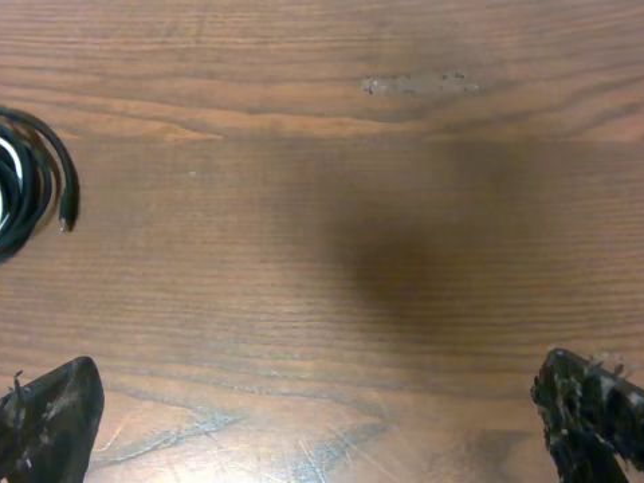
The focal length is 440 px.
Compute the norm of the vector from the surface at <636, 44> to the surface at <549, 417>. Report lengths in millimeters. approximately 337 mm
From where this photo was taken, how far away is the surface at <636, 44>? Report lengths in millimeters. approximately 317 mm
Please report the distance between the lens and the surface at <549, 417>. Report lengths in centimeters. approximately 9.5 cm
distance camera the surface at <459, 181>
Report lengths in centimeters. approximately 28.9 cm
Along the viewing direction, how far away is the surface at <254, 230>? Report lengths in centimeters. approximately 28.3 cm
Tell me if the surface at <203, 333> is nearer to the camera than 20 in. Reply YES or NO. YES
